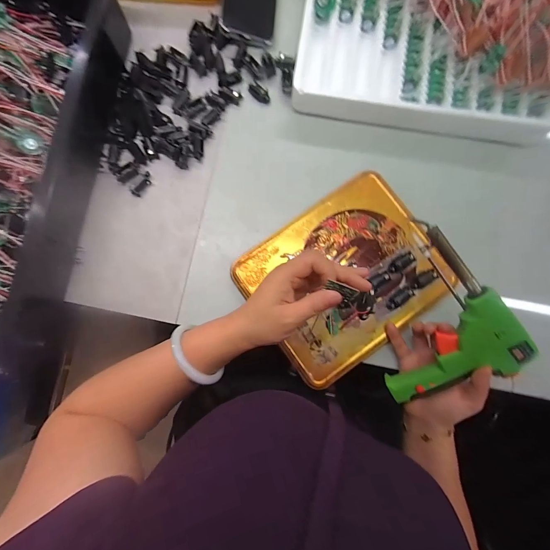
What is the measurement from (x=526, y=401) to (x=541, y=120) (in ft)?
1.238

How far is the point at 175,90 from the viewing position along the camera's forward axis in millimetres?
426

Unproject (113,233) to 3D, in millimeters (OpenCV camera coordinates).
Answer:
(-215, -55, 405)

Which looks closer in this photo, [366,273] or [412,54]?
[366,273]

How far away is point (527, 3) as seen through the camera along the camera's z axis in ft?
1.289

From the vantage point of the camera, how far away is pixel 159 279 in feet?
1.304

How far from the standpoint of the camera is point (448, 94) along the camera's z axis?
1.335ft

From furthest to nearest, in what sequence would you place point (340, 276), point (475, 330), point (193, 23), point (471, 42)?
1. point (193, 23)
2. point (471, 42)
3. point (475, 330)
4. point (340, 276)

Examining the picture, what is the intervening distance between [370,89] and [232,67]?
0.195 meters

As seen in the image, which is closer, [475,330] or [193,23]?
[475,330]

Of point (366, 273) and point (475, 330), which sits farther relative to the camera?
point (475, 330)

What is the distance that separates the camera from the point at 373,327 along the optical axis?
38.4 cm

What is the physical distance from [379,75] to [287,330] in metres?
0.372

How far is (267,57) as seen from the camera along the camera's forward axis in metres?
0.431

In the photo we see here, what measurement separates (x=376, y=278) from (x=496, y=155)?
1.108 ft

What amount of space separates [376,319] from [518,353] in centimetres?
13.9

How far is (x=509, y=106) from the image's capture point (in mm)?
407

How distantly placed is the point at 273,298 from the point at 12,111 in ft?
1.398

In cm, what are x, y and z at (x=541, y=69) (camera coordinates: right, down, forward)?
(33.0, -25.5, 38.4)

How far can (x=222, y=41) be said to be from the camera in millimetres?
444

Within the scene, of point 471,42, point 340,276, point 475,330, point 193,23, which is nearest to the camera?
point 340,276

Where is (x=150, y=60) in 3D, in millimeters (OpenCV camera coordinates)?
(-176, -303, 431)

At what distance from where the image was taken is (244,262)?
0.393 meters
